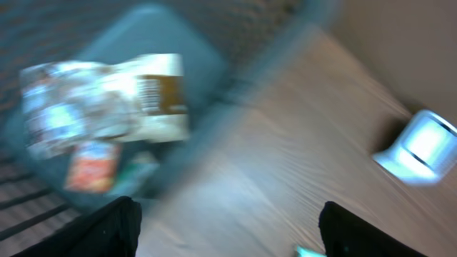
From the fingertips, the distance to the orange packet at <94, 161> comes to 32.8 cm.
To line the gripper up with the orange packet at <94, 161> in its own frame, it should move 20.5 cm left and 12.6 cm down.
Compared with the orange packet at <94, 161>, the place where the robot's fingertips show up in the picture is lower.
